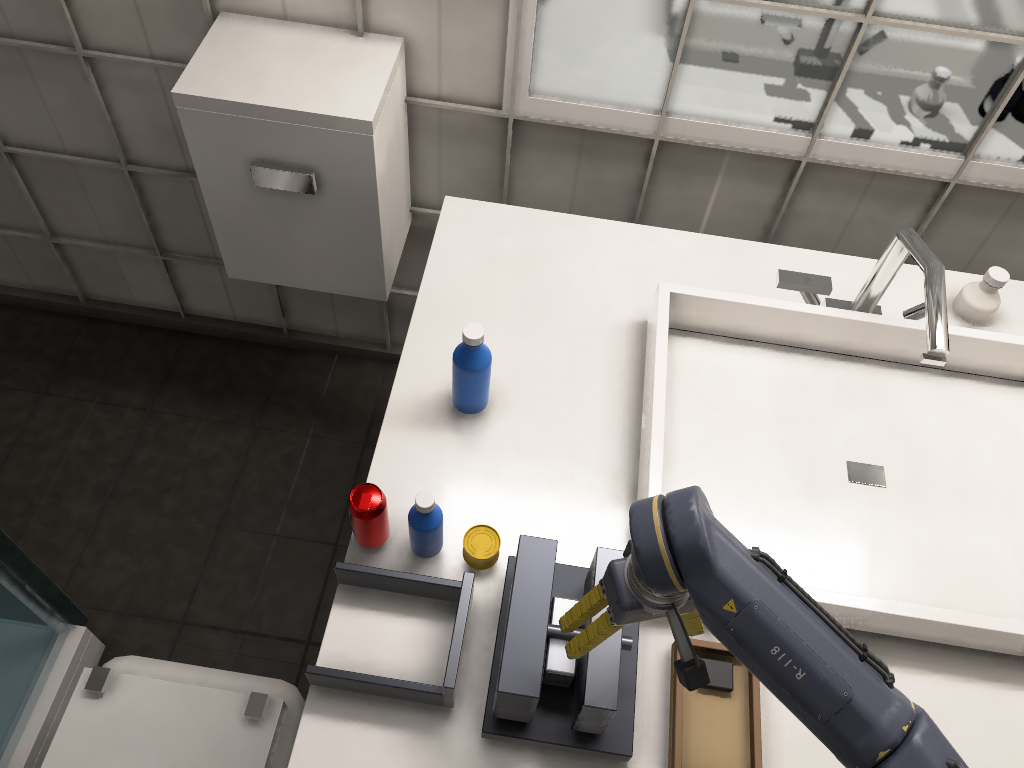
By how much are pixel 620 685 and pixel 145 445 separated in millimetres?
1610

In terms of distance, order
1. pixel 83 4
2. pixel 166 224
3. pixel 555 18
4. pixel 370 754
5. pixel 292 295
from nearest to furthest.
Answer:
pixel 370 754
pixel 555 18
pixel 83 4
pixel 166 224
pixel 292 295

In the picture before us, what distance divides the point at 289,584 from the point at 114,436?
658 millimetres

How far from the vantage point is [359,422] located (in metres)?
2.31

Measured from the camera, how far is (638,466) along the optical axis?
51.60 inches

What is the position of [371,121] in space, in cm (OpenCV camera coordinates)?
(-24.5, -45.8, 145.7)

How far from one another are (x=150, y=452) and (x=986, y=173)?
2065 mm

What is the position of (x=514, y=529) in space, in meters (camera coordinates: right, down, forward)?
(0.004, 0.215, 1.234)

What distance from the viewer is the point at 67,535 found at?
81.16 inches

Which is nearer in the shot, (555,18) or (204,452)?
(555,18)

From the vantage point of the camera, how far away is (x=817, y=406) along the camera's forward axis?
4.566 ft

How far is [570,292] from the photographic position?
4.961 ft

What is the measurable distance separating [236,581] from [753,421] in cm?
131.8

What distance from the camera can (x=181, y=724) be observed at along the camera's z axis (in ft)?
4.69

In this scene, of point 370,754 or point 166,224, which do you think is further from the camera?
point 166,224

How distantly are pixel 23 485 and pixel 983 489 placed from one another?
2.15 meters

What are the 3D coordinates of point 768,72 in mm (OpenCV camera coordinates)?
(478, -580, 1555)

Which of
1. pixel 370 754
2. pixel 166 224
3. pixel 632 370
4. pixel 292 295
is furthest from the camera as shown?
pixel 292 295

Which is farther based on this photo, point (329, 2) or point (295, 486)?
point (295, 486)

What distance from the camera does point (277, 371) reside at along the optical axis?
2.38 metres

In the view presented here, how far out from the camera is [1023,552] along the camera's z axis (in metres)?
1.26

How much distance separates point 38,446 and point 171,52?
3.671 ft

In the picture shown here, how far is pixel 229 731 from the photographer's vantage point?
1.43 meters
